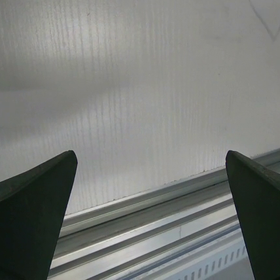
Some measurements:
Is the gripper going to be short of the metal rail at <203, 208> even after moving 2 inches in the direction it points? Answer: no
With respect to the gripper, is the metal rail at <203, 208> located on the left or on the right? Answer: right
